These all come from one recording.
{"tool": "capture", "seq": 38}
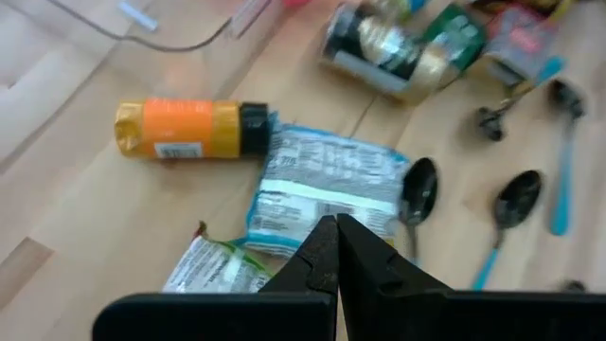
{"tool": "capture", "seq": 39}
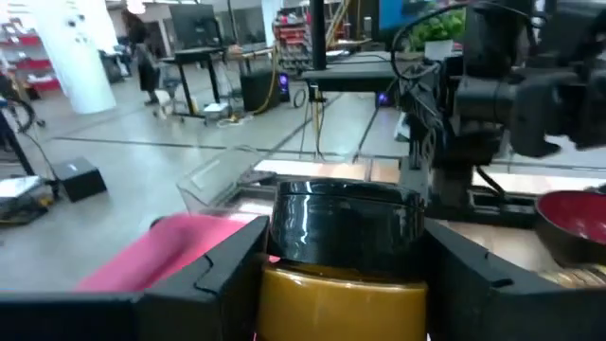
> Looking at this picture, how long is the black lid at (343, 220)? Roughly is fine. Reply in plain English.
I'd put the black lid at (343, 220) at 4 centimeters.
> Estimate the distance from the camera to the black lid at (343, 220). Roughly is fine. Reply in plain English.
8 centimeters from the camera.
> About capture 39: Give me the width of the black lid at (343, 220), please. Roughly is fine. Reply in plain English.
2 centimeters wide.
